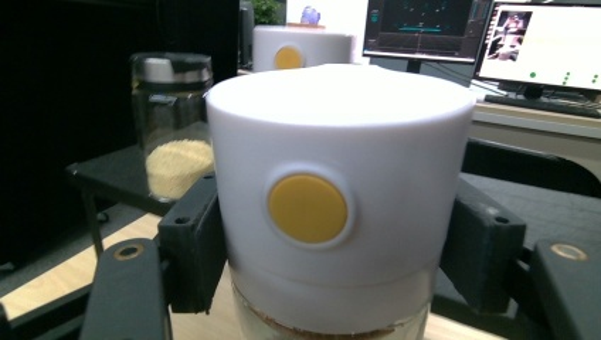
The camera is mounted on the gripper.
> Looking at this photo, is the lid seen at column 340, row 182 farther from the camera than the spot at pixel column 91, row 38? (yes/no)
no
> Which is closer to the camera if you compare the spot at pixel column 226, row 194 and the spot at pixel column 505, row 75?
Going with the spot at pixel column 226, row 194.
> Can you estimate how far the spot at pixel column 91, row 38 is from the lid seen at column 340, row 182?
roughly 1492 millimetres
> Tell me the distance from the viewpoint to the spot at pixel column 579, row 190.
711 millimetres or so.
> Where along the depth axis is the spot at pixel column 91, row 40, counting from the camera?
1193 millimetres or so.
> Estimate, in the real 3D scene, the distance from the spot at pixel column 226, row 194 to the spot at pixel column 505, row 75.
They're about 1786 millimetres apart.
